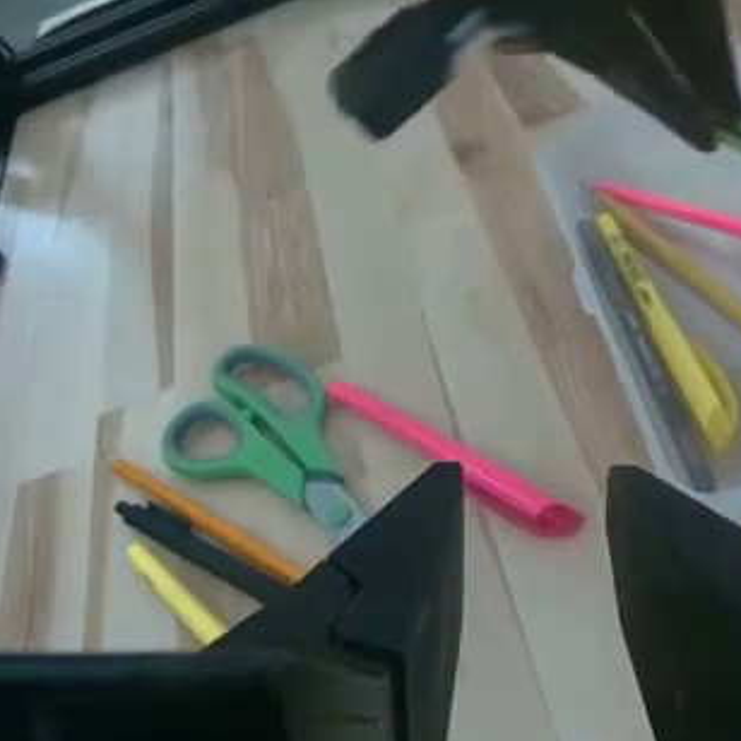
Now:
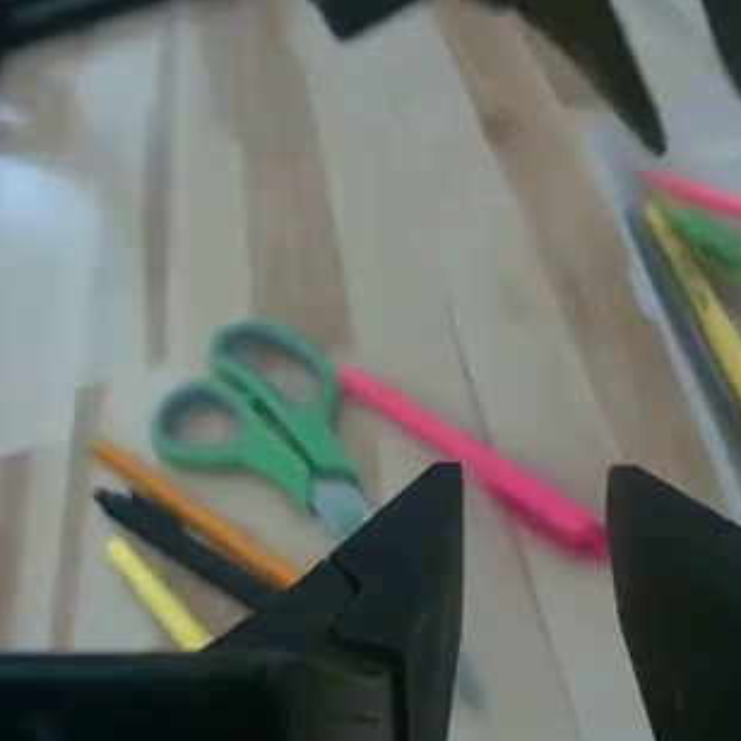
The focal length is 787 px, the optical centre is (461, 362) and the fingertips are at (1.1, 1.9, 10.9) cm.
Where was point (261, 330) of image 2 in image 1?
[257, 353]
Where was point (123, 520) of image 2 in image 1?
[141, 528]
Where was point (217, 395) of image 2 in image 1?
[220, 413]
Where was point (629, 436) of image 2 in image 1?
[581, 423]
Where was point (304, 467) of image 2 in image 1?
[297, 471]
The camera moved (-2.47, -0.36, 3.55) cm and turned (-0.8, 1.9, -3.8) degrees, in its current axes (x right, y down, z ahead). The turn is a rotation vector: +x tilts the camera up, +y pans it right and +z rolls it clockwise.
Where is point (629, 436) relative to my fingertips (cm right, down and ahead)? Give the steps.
In image 1: (581, 423)
Lens distortion: small
Without the rotation = (581, 423) rotated by (0.8, -1.9, 3.8) degrees = (550, 419)
Disparity in x = 550 − 629 = -79 px
Pixels from centre = 550 − 461 = 89 px
Depth = (focal length × move right − pixels from centre × move ahead) ÷ disparity = (787 × (-2.47) − 89 × 3.55) ÷ (-79) = (-1943.89 − 315.95) ÷ (-79) = -2259.84 ÷ (-79) = 28.6 cm
Right of the camera = (x − centre x) × depth ÷ focal length = (629 − 461) × 28.6 ÷ 787 = 6.1 cm
Down from the camera = (y − centre y) × depth ÷ focal length = (436 − 362) × 28.6 ÷ 787 = 2.7 cm
Offset = (right, down, depth) − fingertips = (6.1, 2.7, 28.6) − (1.1, 1.9, 10.9) = (5.0, 0.8, 17.7) cm
Would the fingertips close on that exact spot? no
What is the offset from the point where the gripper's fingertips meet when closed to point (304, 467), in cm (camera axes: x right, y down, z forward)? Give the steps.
In image 1: (297, 471)
Lens distortion: small
Without the rotation = (297, 471) rotated by (0.8, -1.9, 3.8) degrees = (263, 449)
Disparity in x = 263 − 304 = -41 px
Pixels from centre = 263 − 461 = -198 px
Depth = (focal length × move right − pixels from centre × move ahead) ÷ disparity = (787 × (-2.47) − (-198) × 3.55) ÷ (-41) = (-1943.89 − (-702.9)) ÷ (-41) = -1240.99 ÷ (-41) = 30.3 cm
Right of the camera = (x − centre x) × depth ÷ focal length = (304 − 461) × 30.3 ÷ 787 = -6.0 cm
Down from the camera = (y − centre y) × depth ÷ focal length = (467 − 362) × 30.3 ÷ 787 = 4.0 cm
Offset = (right, down, depth) − fingertips = (-6.0, 4.0, 30.3) − (1.1, 1.9, 10.9) = (-7.1, 2.1, 19.4) cm
Would the fingertips close on that exact spot? no
